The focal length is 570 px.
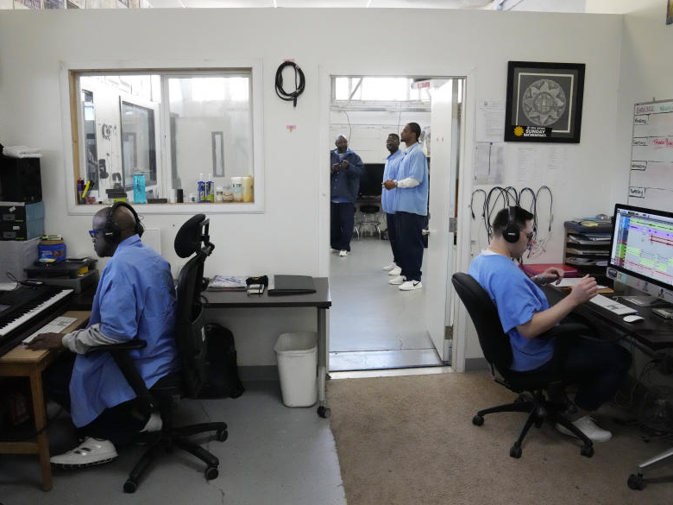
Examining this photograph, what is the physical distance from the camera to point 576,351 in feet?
9.03

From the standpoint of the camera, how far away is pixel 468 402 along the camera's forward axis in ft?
11.2

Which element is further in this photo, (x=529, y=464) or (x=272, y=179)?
(x=272, y=179)

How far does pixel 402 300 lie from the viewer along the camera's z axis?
5.54m

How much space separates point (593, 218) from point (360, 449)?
2121mm

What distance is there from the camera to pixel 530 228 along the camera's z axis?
2.73 m

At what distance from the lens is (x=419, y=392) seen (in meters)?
3.54

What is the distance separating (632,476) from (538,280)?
106 cm

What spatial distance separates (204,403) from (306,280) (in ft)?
3.09

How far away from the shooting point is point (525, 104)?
11.9ft

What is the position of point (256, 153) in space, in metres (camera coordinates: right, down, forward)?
(-0.49, -0.61, 3.52)

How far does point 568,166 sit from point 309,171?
1.67 meters

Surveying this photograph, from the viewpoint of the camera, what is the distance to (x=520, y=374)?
8.90 feet

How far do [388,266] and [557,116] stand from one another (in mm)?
3616

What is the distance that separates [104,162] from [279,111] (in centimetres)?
127

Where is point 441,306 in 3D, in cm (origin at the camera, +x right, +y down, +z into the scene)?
(74, 38, 407)

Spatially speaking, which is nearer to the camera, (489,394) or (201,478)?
(201,478)

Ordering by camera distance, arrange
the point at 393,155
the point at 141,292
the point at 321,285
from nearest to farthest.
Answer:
the point at 141,292 < the point at 321,285 < the point at 393,155

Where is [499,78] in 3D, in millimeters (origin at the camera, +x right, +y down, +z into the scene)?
(1009, -1083, 3593)

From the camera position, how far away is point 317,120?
3.52m

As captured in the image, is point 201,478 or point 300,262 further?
point 300,262

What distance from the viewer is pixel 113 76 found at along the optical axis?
11.8 ft

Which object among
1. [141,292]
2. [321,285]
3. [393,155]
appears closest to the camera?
[141,292]
